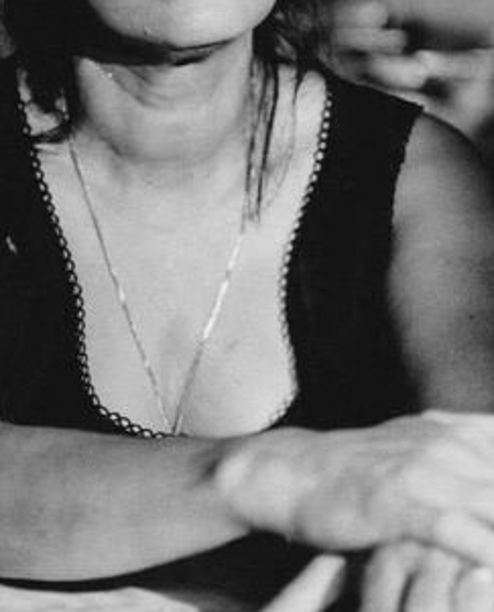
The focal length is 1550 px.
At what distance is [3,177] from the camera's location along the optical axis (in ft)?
4.12

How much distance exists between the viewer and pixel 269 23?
4.60 ft

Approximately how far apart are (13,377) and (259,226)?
0.80 ft

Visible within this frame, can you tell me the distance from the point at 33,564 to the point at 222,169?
1.63 ft

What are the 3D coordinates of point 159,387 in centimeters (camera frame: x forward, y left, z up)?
(124, 7, -6)

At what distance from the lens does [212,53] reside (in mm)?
1290

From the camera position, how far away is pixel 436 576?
0.84m

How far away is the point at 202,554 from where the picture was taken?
3.10 ft

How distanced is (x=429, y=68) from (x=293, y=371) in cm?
200

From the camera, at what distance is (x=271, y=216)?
4.32 feet

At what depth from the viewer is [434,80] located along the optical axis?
10.2 ft

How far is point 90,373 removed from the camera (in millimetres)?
1239

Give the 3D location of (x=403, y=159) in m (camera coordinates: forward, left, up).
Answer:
(1.33, -0.14, 0.13)

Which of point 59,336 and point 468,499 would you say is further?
point 59,336

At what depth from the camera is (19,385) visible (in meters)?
1.23

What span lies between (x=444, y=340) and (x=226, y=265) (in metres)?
0.20

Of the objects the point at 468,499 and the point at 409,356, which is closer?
the point at 468,499

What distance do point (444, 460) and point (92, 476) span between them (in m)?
0.21

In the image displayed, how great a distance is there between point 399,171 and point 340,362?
18 centimetres

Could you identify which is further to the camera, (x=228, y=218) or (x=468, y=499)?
(x=228, y=218)

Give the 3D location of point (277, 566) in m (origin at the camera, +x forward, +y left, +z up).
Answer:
(0.93, -0.02, -0.15)
